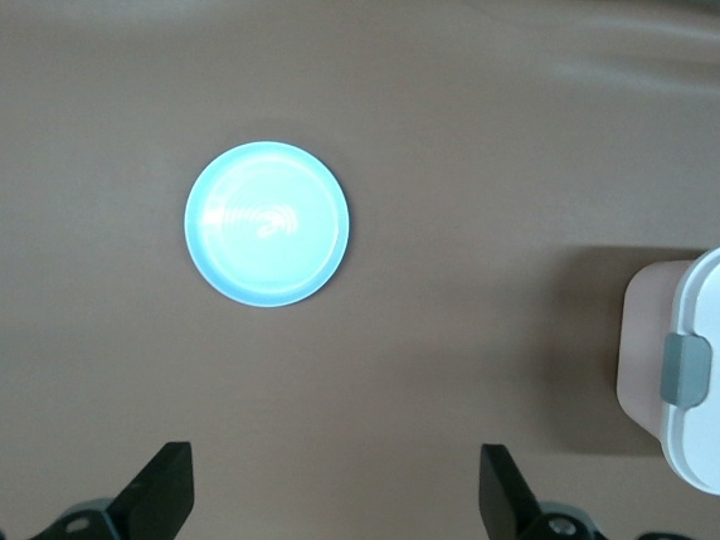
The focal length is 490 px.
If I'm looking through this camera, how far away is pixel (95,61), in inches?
22 inches.
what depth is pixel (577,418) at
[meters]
0.59 meters.
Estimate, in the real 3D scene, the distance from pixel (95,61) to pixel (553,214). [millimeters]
559 millimeters.
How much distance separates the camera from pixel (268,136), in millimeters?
570 millimeters.
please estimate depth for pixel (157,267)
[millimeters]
575 millimeters.
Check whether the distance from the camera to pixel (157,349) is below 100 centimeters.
Yes.
